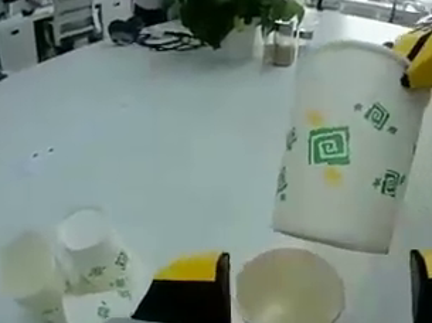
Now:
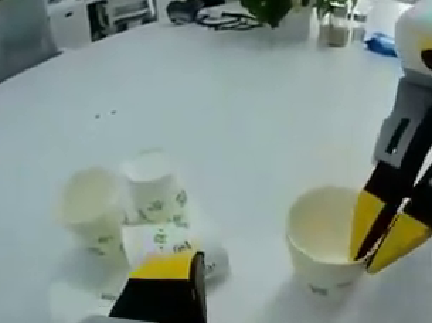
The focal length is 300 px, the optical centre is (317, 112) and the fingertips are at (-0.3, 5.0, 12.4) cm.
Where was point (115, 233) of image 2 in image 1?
[58, 306]
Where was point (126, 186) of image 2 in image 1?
[64, 253]
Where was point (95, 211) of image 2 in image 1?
[36, 285]
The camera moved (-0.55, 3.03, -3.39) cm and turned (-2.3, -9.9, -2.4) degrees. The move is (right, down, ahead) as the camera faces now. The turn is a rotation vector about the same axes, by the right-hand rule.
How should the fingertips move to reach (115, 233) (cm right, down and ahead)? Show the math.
In image 1: (58, 306)
Lens distortion: too large to triangulate
Depth by eye ≈ 20.0 cm
Right of the camera ≈ -17.5 cm
Down from the camera ≈ 10.4 cm
From the fingertips = (right, down, depth) - fingertips = (-17.5, 10.4, 20.0) - (-0.3, 5.0, 12.4) = (-17.2, 5.4, 7.6) cm
Between the fingers? no
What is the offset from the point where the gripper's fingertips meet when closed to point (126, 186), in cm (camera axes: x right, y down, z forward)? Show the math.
In image 1: (64, 253)
Lens distortion: too large to triangulate
Depth by eye ≈ 22.7 cm
Right of the camera ≈ -17.4 cm
Down from the camera ≈ 6.7 cm
From the fingertips = (right, down, depth) - fingertips = (-17.4, 6.7, 22.7) - (-0.3, 5.0, 12.4) = (-17.1, 1.7, 10.3) cm
Between the fingers? no
